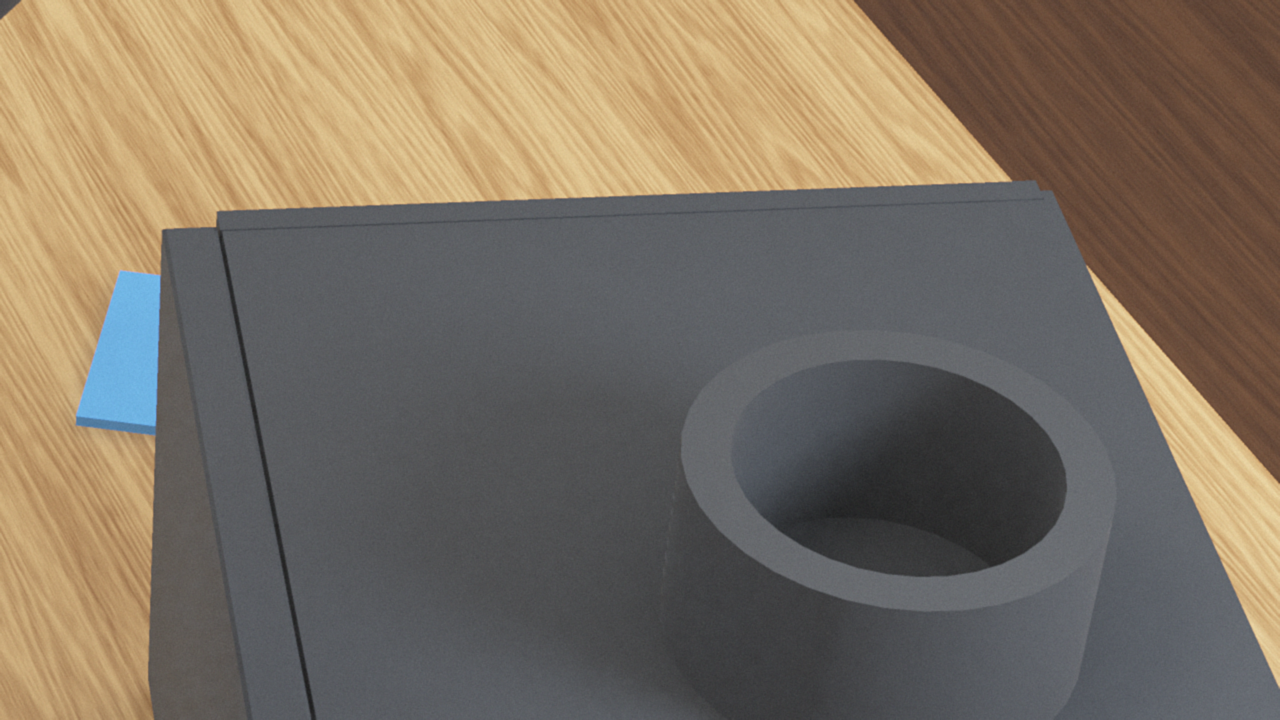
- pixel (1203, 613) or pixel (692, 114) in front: pixel (1203, 613)
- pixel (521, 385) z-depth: 1.007 m
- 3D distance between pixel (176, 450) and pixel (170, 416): 0.014 m
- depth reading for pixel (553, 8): 1.429 m
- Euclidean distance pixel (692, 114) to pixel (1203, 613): 0.460 m
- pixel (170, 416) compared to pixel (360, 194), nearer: pixel (170, 416)
